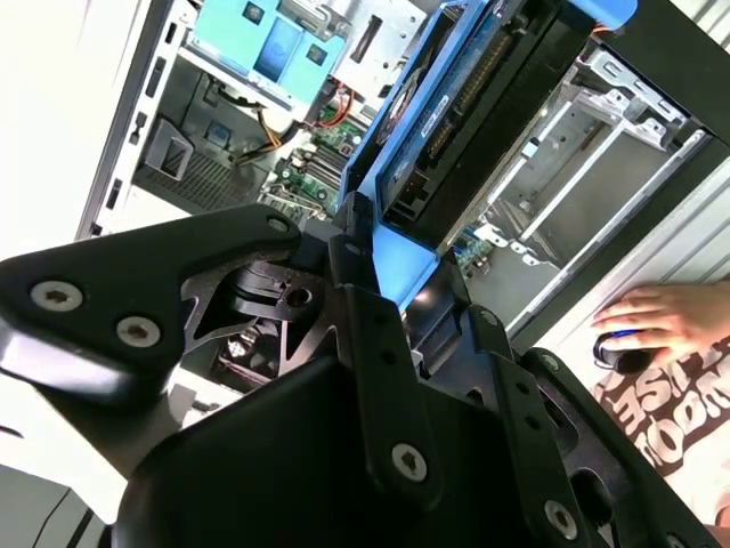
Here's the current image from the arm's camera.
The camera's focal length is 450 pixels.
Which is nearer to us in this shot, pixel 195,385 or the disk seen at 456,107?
the disk seen at 456,107
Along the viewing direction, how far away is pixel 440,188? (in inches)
I'd estimate 5.6 inches.
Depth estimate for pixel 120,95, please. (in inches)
The depth is 11.2 inches.
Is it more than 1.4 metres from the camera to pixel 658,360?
nope
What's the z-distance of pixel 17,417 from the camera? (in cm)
It's 6.5 centimetres away.
